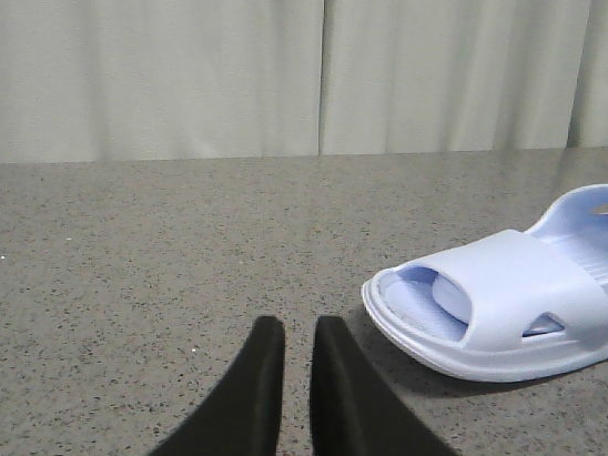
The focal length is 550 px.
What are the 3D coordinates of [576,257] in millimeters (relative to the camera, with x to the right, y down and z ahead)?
(190, 21, 388)

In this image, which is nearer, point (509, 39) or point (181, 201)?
point (181, 201)

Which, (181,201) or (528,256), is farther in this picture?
(181,201)

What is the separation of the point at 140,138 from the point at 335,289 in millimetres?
343

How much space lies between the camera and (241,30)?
0.59 metres

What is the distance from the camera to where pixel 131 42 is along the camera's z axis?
57.8cm

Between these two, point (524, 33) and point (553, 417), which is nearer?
point (553, 417)

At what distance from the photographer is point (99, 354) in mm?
311

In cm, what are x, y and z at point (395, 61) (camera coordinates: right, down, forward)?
(11.3, -20.6, 66.8)

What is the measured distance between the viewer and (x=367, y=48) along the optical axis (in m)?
0.64

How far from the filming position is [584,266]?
1.238 feet

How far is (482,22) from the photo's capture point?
0.67 meters

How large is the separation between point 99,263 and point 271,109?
0.32m

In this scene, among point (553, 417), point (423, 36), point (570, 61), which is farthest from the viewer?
point (570, 61)

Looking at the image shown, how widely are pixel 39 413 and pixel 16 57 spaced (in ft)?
1.30

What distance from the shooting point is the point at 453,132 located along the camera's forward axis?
0.74m

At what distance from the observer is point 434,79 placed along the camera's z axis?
71.2 centimetres

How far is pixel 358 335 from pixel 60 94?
1.355 feet

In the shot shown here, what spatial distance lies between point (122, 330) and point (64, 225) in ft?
0.53

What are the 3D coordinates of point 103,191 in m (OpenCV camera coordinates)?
(-0.191, -0.035, 0.521)

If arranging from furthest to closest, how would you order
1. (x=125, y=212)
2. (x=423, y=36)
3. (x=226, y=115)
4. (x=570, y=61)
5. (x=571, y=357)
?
(x=570, y=61), (x=423, y=36), (x=226, y=115), (x=125, y=212), (x=571, y=357)

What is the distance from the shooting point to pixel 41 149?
0.58m
